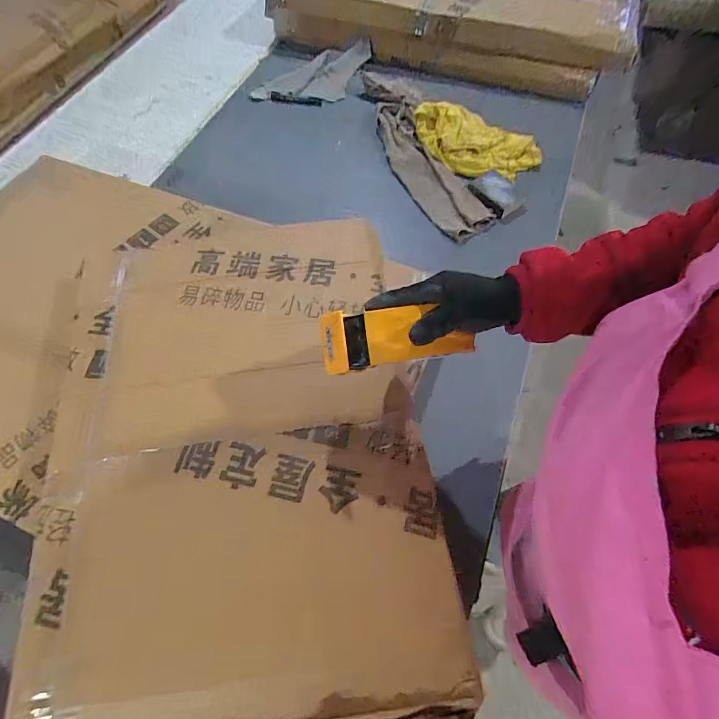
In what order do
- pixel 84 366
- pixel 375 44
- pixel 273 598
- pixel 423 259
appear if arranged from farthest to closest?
1. pixel 375 44
2. pixel 423 259
3. pixel 84 366
4. pixel 273 598

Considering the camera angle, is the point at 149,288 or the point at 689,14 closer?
the point at 149,288

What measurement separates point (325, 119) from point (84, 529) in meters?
0.965

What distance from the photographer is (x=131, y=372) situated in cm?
56.6

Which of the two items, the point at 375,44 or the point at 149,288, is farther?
the point at 375,44

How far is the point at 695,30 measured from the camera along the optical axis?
74.65 inches

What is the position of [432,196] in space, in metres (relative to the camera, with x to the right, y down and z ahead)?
(0.151, -0.338, 0.886)

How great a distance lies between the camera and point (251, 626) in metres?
0.466

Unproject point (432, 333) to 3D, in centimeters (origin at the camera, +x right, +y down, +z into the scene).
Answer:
(7.4, -2.7, 43.5)

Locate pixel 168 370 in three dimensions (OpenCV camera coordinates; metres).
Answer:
(-0.255, 0.015, 0.569)

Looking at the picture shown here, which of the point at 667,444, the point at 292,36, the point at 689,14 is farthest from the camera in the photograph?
the point at 689,14

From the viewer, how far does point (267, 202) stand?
39.96 inches

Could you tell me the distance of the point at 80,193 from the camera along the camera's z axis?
77.6cm

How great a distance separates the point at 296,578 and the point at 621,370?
42.3 cm

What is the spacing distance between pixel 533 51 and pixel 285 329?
1.060 metres

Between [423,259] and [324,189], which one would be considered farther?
[324,189]

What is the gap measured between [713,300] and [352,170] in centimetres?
86.7

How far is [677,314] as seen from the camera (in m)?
0.250

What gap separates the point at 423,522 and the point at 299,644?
0.606ft

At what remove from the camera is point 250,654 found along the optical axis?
1.460ft

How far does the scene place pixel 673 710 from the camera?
0.164 m

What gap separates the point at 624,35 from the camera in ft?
3.378

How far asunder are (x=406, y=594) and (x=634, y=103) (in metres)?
2.550
